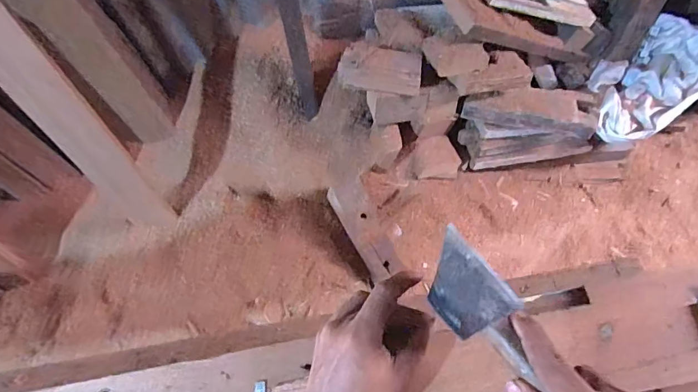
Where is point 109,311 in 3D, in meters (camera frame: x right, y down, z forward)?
(-0.552, 0.271, 1.077)

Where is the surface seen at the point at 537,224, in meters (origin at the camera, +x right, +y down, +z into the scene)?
(0.587, 0.088, 1.326)

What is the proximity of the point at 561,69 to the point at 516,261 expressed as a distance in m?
0.594

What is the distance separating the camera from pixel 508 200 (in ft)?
4.288

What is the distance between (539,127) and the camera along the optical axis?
1.122 m

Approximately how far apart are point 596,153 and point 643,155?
0.189 metres

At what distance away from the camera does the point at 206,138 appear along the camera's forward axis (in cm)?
118.2

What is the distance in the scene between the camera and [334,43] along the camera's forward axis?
1133 mm

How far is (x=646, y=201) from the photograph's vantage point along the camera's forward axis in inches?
54.58

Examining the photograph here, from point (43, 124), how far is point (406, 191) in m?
0.784

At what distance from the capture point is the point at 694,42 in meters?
1.116

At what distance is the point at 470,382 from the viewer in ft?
1.281

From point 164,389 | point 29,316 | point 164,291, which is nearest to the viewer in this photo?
point 164,389

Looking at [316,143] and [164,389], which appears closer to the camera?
[164,389]

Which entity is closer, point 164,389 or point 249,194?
point 164,389

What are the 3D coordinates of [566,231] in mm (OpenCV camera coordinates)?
(684, 112, 1336)

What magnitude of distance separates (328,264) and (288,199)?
0.667 feet

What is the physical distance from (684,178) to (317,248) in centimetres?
125.0

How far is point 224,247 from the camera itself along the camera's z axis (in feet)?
3.610

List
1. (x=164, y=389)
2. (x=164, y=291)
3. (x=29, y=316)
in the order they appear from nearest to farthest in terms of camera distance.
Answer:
(x=164, y=389) < (x=164, y=291) < (x=29, y=316)

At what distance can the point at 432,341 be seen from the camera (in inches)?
15.75

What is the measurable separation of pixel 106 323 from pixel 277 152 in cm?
56.3

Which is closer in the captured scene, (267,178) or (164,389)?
(164,389)
